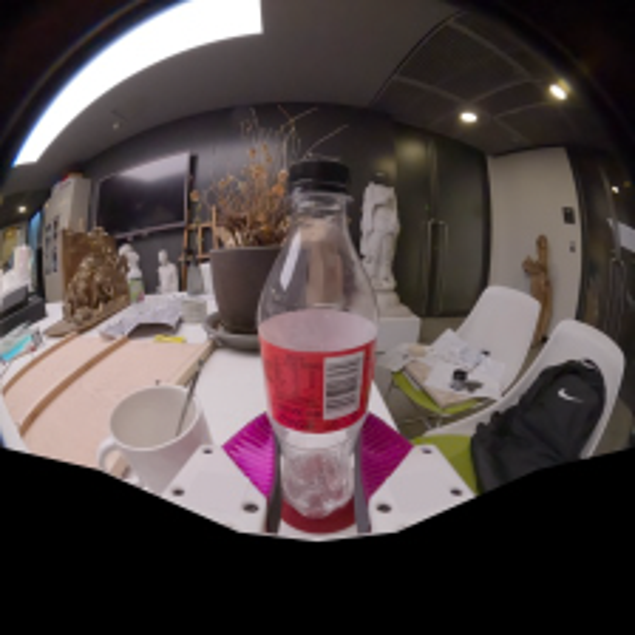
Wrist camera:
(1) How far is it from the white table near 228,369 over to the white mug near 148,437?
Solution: Best guess: 0.23 meters.
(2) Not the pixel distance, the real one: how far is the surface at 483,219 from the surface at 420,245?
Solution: Roughly 1.25 meters in a straight line.
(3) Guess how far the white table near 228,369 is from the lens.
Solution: Close to 0.40 meters.
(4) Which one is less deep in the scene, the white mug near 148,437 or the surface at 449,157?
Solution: The white mug near 148,437, it seems.
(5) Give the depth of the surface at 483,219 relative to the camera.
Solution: Roughly 2.87 meters.
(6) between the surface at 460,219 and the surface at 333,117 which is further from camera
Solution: The surface at 460,219, I'd say.
